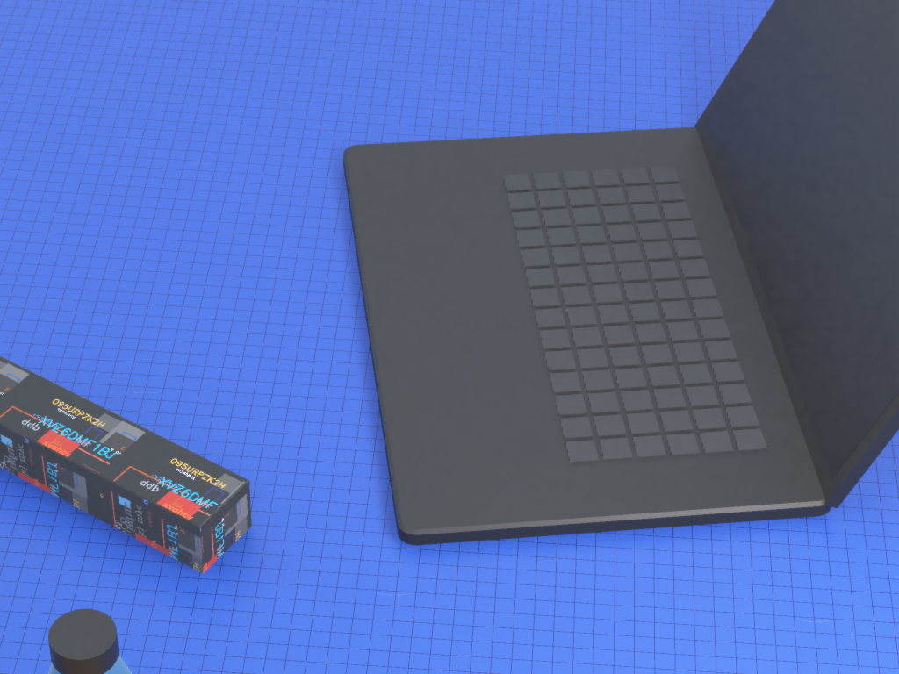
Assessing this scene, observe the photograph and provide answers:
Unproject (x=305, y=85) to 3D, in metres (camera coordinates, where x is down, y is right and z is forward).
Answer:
(-0.170, -0.098, 1.544)

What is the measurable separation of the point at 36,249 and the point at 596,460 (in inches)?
15.19

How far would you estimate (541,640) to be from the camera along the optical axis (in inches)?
46.21

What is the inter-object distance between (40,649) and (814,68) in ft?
1.887

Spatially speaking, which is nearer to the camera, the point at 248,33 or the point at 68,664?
the point at 68,664

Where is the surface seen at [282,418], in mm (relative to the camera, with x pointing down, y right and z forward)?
(46, -95, 1295)

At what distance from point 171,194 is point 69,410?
0.809ft

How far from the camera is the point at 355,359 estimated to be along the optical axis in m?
1.334

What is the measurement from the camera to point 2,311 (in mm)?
1359

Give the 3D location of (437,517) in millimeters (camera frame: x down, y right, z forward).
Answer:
(97, -6, 1222)

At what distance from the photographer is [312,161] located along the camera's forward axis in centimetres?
148.0

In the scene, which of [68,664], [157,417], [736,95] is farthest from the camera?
[736,95]

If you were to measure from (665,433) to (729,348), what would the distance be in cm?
8.4

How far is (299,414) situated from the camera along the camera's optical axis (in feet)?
4.257

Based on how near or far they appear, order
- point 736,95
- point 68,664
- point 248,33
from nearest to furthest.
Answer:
point 68,664
point 736,95
point 248,33

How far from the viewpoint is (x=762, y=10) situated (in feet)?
5.342

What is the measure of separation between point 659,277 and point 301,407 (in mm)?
237

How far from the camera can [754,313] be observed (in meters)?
1.356

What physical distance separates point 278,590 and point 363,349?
19.6 cm

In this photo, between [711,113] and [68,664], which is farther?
[711,113]

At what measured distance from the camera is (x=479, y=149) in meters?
1.473

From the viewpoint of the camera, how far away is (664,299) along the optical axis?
1.364 metres

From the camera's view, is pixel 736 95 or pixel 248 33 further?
pixel 248 33
